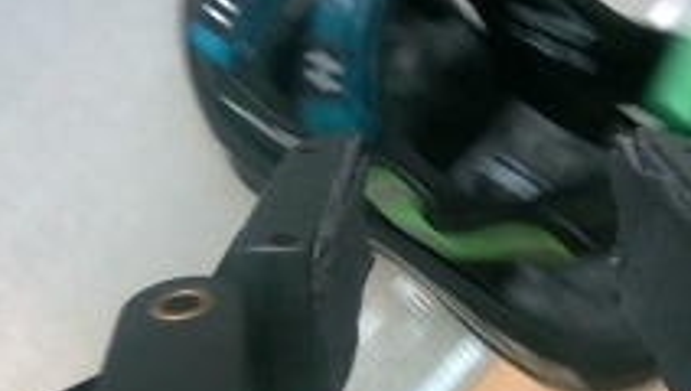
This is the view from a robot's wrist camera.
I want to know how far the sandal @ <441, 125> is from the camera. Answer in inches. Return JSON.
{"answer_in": 7.2}

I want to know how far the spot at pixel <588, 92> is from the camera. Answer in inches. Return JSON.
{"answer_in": 6.7}

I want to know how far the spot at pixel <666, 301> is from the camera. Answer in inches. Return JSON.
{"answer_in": 3.6}

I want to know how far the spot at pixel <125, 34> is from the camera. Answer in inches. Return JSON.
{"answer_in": 9.9}

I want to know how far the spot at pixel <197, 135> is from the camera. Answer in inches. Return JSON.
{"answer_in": 9.4}

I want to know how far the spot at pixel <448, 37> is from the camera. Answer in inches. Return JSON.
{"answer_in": 7.3}

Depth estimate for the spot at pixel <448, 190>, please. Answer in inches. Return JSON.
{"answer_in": 6.4}

